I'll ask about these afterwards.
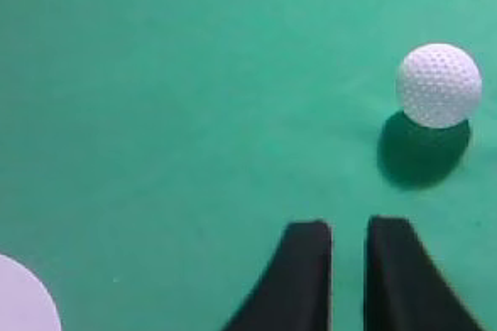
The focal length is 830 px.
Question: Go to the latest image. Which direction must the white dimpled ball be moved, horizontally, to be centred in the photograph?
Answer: left

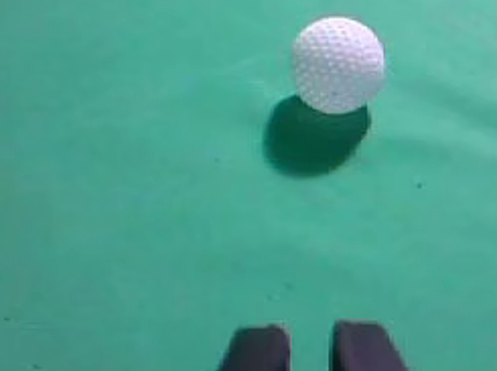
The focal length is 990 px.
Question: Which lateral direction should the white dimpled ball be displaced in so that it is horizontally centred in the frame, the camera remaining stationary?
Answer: left

